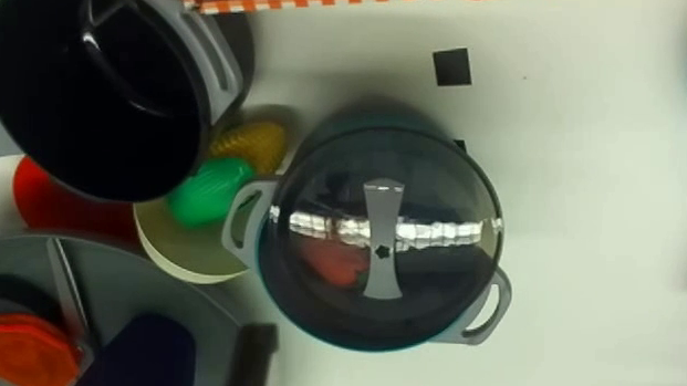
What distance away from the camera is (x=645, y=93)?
428mm

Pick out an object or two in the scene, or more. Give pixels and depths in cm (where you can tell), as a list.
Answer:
- blue pot (376, 117)
- black lid (332, 290): 41.6 cm

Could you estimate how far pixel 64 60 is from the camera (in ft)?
1.42

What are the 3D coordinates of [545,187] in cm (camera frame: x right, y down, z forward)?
(11.6, -0.3, 46.6)

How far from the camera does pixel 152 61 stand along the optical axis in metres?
0.45

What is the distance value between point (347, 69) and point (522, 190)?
0.12 meters

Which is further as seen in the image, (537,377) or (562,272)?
(537,377)

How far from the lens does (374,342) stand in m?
0.43

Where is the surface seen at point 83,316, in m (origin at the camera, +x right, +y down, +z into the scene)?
(-0.174, 0.083, 0.537)

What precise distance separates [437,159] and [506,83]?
0.284 ft

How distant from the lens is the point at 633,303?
1.638ft

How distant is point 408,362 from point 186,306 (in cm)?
15.6

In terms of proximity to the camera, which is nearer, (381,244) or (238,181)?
(381,244)

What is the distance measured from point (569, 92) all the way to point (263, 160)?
16.7 cm

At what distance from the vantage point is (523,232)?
1.591 ft

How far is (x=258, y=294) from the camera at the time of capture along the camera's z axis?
53.3 cm

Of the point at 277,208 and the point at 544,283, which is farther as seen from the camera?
the point at 544,283

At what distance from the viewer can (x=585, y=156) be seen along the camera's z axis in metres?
0.45
